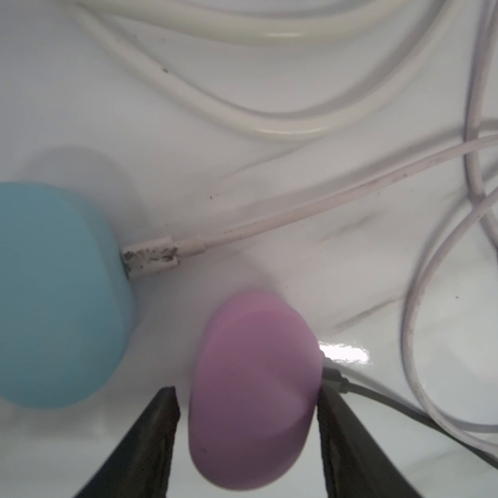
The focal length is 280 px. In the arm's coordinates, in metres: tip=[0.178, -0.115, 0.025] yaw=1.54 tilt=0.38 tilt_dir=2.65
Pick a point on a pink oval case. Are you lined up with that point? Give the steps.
Pink oval case: at (254, 392)
Spot straight below the gripper: (249, 404)
Offset right in the image ≈ 0.000 m
Offset up in the image ≈ 0.010 m
Image right, in the arm's axes = (cos(yaw), sin(yaw)) = (cos(1.54), sin(1.54)) = (0.031, 1.000)
Image up, in the arm's axes = (-sin(yaw), cos(yaw)) = (-1.000, 0.031)
Move = offset right × image right + offset up × image up = 0.000 × (0.031, 1.000) + 0.010 × (-1.000, 0.031) = (-0.010, 0.000) m
Target = tip + move = (0.178, -0.115) + (-0.010, 0.000) = (0.168, -0.115) m
Distance to move = √((-0.010)² + 0.000²) = 0.010 m
Lined up (within 0.02 m)? 0.010 < 0.02, so yes
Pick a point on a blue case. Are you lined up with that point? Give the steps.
Blue case: at (29, 295)
Spot straight below the gripper: (249, 404)
Offset right in the image ≈ -0.058 m
Offset up in the image ≈ 0.041 m
Image right, in the arm's axes = (cos(yaw), sin(yaw)) = (cos(1.54), sin(1.54)) = (0.031, 1.000)
Image up, in the arm's axes = (-sin(yaw), cos(yaw)) = (-1.000, 0.031)
Move = offset right × image right + offset up × image up = -0.058 × (0.031, 1.000) + 0.041 × (-1.000, 0.031) = (-0.043, -0.057) m
Target = tip + move = (0.178, -0.115) + (-0.043, -0.057) = (0.135, -0.172) m
Distance to move = √((-0.043)² + (-0.057)²) = 0.071 m
Lined up (within 0.02 m)? 0.071 ≥ 0.02, so no
